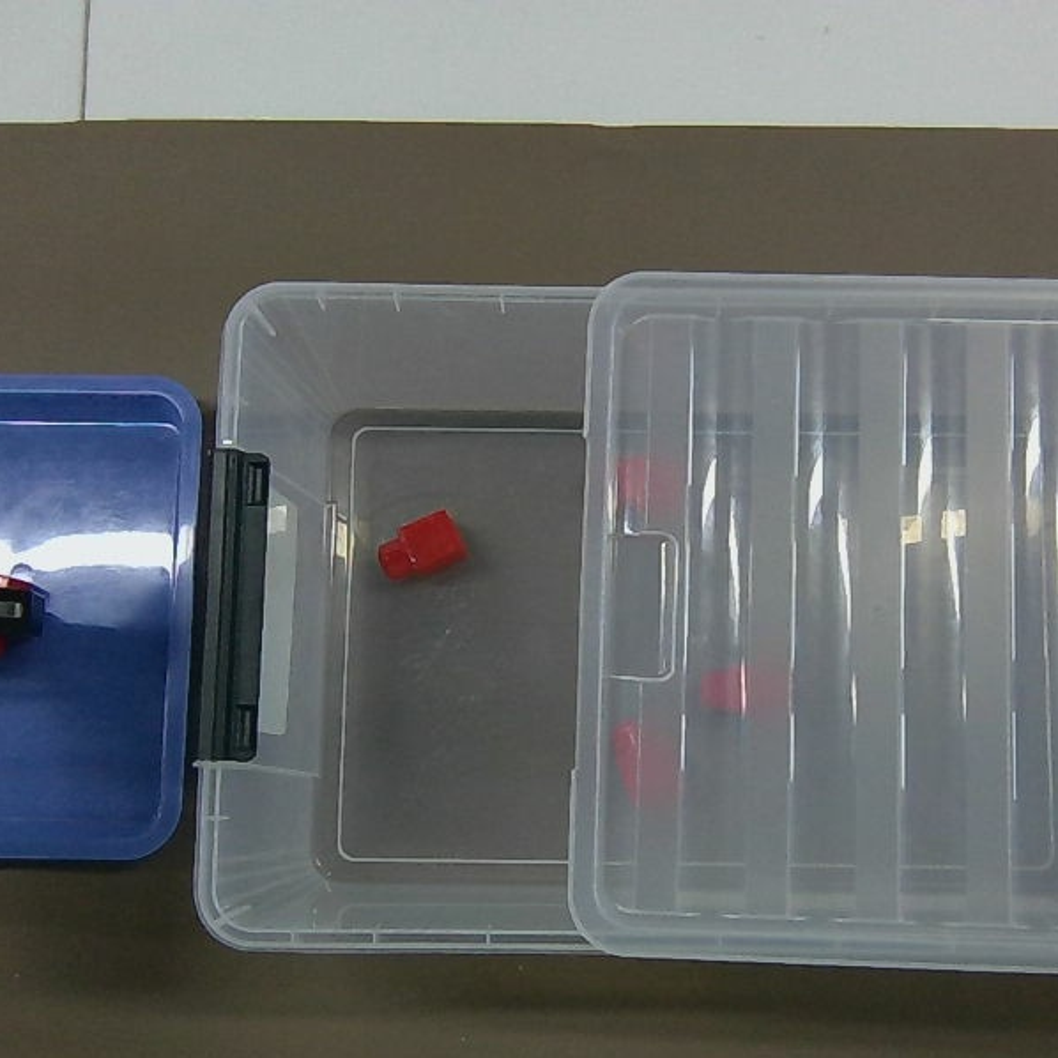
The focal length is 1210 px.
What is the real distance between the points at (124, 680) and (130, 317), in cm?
26.7
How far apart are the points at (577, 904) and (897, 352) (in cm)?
36.2
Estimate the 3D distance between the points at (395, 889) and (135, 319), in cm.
45.4
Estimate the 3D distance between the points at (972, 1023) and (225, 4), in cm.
91.9
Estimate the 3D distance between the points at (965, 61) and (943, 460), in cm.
40.5
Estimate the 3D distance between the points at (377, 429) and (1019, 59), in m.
0.556
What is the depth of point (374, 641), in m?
0.854
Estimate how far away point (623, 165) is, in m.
0.893
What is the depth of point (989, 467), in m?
0.693
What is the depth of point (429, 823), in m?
0.843
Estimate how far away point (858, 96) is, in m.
0.904
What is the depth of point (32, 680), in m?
0.849
